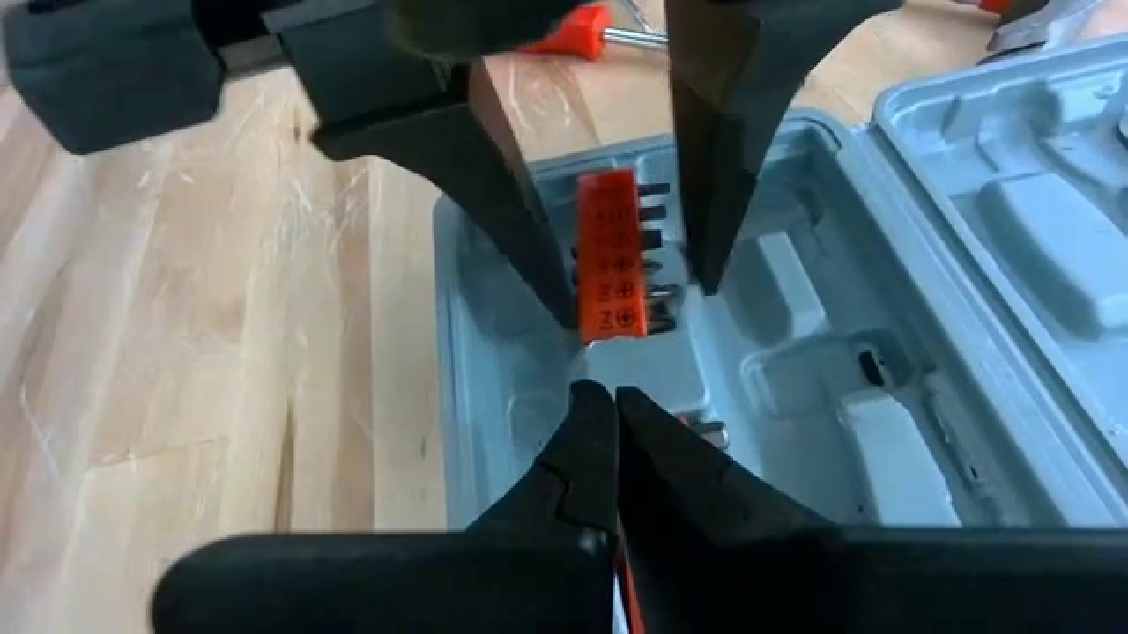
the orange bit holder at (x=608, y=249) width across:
1.8 centimetres
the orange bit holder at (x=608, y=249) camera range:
16.0 centimetres
